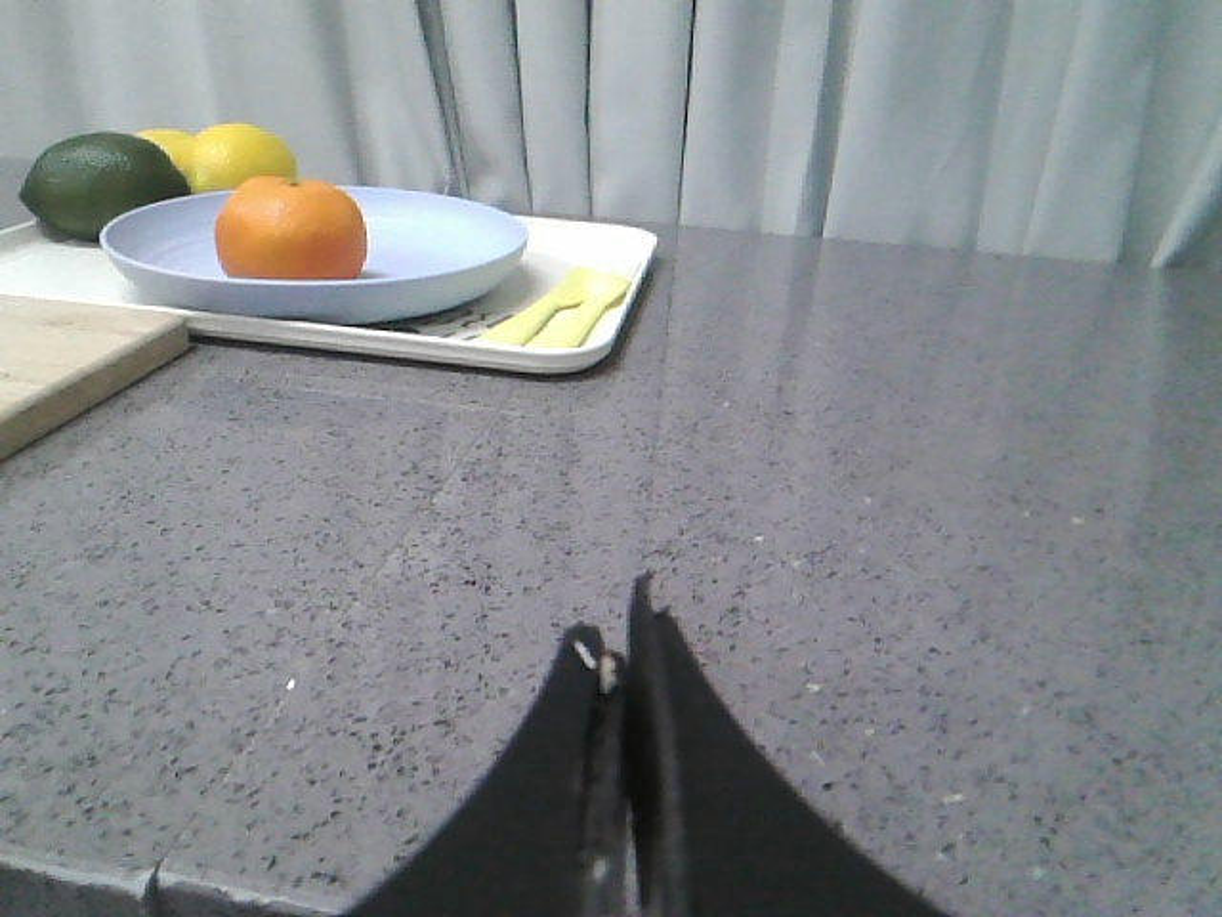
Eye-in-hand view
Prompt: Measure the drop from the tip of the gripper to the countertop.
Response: roughly 9 cm

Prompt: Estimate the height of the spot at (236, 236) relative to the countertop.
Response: roughly 5 cm

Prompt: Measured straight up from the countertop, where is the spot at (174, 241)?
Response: roughly 2 cm

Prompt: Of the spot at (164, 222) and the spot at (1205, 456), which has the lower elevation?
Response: the spot at (1205, 456)

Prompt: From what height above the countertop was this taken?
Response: roughly 17 cm

